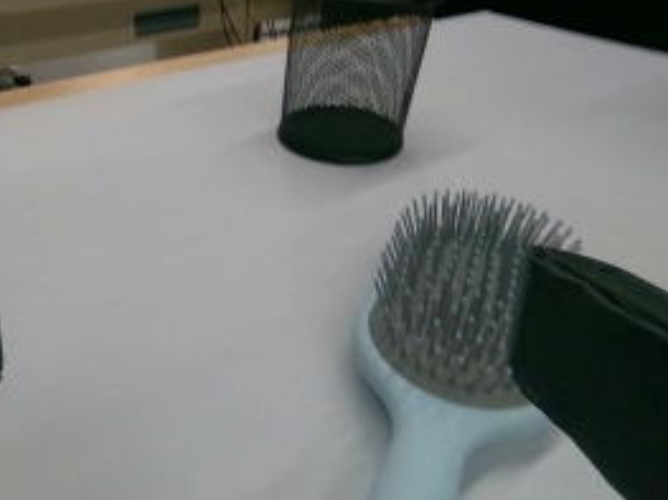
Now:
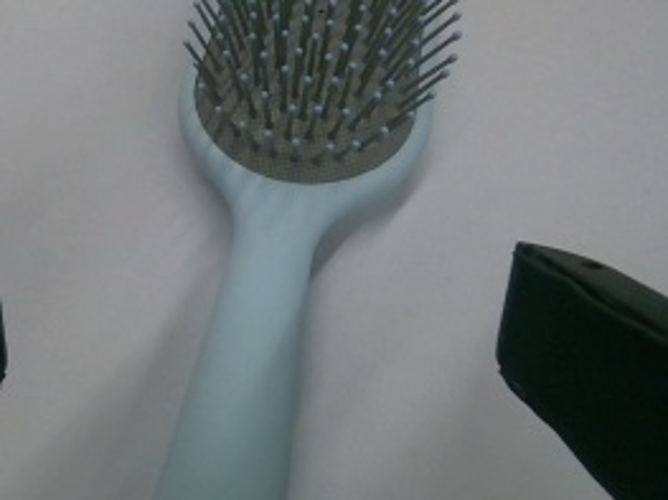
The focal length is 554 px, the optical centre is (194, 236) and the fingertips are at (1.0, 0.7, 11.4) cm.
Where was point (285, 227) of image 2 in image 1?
[441, 433]
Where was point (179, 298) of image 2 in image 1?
[333, 482]
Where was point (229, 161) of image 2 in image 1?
[394, 374]
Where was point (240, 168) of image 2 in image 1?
[403, 381]
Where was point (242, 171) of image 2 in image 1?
[405, 383]
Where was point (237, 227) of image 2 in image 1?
[396, 427]
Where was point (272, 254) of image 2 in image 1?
[429, 453]
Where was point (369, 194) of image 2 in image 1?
[513, 429]
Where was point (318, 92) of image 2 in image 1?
[475, 334]
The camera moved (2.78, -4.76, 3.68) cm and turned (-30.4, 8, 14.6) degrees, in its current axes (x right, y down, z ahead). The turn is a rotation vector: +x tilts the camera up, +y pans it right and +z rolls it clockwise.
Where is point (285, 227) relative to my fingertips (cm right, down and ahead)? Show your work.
In image 1: (441, 433)
Lens distortion: small
Without the rotation = (441, 433) rotated by (30.4, -8, -14.6) degrees = (351, 76)
Parallax in y = 76 − 227 = -151 px
Pixels from centre = 76 − 236 = -160 px
Depth = (focal length × move down − pixels from centre × move ahead) / parallax = (554 × (-4.76) − (-160) × 3.68) / (-151) = (-2637.04 − (-588.8)) / (-151) = -2048.24 / (-151) = 13.6 cm
Right of the camera = (x − centre x) × depth / focal length = (285 − 194) × 13.6 / 554 = 2.2 cm
Down from the camera = (y − centre y) × depth / focal length = (227 − 236) × 13.6 / 554 = -0.2 cm
Offset = (right, down, depth) − fingertips = (2.2, -0.2, 13.6) − (1.0, 0.7, 11.4) = (1.2, -0.9, 2.2) cm
Between the fingers? no
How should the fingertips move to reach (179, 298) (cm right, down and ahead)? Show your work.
In image 1: (333, 482)
Lens distortion: small
Without the rotation = (333, 482) rotated by (30.4, -8, -14.6) degrees = (262, 145)
Parallax in y = 145 − 298 = -153 px
Pixels from centre = 145 − 236 = -91 px
Depth = (focal length × move down − pixels from centre × move ahead) / parallax = (554 × (-4.76) − (-91) × 3.68) / (-153) = (-2637.04 − (-334.88)) / (-153) = -2302.16 / (-153) = 15.0 cm
Right of the camera = (x − centre x) × depth / focal length = (179 − 194) × 15.0 / 554 = -0.4 cm
Down from the camera = (y − centre y) × depth / focal length = (298 − 236) × 15.0 / 554 = 1.7 cm
Offset = (right, down, depth) − fingertips = (-0.4, 1.7, 15.0) − (1.0, 0.7, 11.4) = (-1.4, 1.0, 3.6) cm
Between the fingers? no
